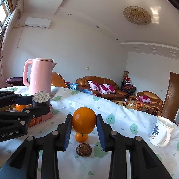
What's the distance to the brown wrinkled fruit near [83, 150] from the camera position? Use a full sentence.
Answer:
The scene depth at the brown wrinkled fruit near [83, 150] is 0.5 feet.
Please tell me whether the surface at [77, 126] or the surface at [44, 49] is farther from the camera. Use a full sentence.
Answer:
Between the surface at [44, 49] and the surface at [77, 126], the one that lies farther from the camera is the surface at [44, 49].
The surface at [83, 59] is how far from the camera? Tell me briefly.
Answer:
The surface at [83, 59] sits 9.4 feet from the camera.
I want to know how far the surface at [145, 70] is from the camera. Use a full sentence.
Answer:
The surface at [145, 70] appears at a camera distance of 11.5 feet.
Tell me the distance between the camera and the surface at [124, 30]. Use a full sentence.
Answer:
The distance between the lens and the surface at [124, 30] is 8.1 feet.
